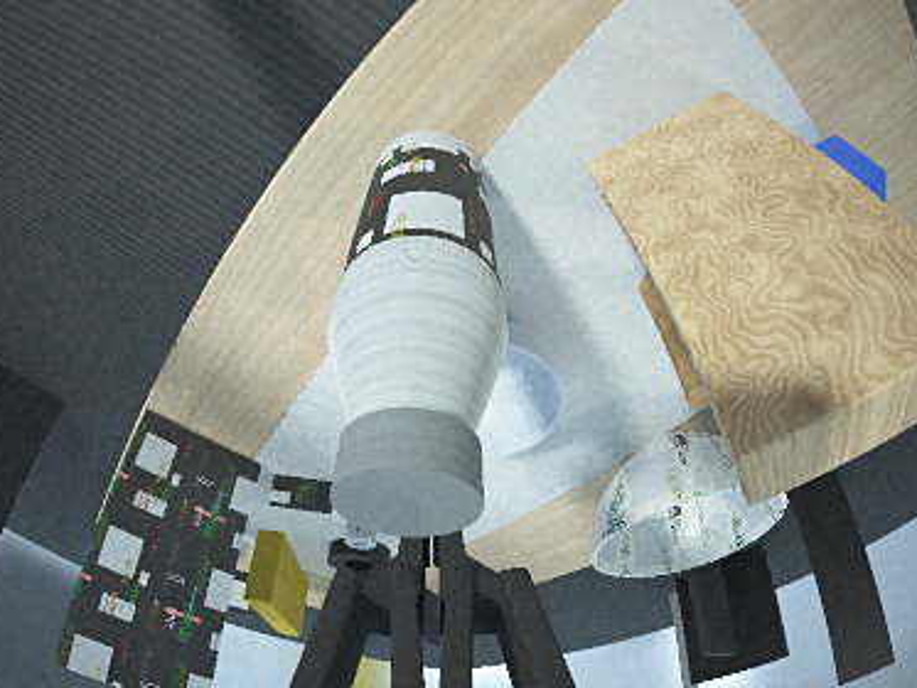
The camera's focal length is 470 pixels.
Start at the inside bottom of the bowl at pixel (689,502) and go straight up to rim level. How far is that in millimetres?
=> 70
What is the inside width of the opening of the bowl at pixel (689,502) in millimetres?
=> 145
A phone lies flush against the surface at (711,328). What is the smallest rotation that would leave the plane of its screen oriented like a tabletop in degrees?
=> 90
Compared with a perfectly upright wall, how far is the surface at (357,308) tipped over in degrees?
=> 19
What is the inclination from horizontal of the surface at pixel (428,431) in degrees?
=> 90
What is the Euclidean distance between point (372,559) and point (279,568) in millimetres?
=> 100
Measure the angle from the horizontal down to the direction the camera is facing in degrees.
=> 47
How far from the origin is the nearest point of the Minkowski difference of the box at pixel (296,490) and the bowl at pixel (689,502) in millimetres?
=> 202
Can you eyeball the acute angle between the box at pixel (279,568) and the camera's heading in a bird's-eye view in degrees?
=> 7
